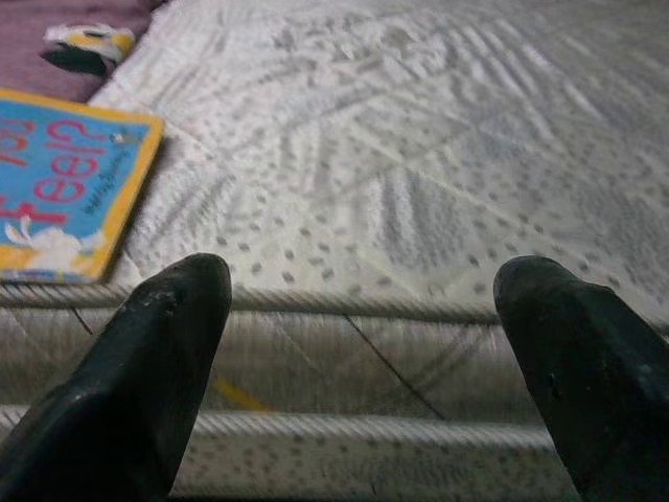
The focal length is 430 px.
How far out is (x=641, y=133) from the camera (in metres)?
0.392

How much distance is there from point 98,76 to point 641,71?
0.614 meters

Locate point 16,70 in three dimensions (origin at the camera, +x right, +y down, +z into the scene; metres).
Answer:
(-0.276, -0.157, 0.367)

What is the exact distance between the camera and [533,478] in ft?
0.973

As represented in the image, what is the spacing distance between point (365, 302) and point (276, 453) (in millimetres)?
118

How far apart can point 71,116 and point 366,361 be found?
0.915ft

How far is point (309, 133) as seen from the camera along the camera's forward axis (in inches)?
14.24

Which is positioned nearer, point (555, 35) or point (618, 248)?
point (618, 248)

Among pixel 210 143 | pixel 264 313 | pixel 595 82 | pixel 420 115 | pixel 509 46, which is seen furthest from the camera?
pixel 509 46

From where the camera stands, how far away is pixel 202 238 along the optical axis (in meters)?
0.262

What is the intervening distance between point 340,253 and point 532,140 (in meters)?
0.224

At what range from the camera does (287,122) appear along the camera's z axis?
375 mm

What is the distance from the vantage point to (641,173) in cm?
33.9

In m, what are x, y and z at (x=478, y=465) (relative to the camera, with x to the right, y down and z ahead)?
(0.092, 0.139, 0.277)

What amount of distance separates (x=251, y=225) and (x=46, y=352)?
0.130 metres

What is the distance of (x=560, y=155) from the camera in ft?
1.157

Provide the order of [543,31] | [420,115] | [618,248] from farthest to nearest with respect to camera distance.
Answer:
[543,31] → [420,115] → [618,248]

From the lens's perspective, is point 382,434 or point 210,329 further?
point 382,434

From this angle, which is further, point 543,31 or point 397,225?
point 543,31

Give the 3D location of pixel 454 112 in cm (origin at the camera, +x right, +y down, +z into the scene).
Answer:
(11.2, -13.2, 40.2)

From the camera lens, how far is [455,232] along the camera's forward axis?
275 mm

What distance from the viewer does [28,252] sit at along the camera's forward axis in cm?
22.9

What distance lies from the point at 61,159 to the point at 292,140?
0.165 metres
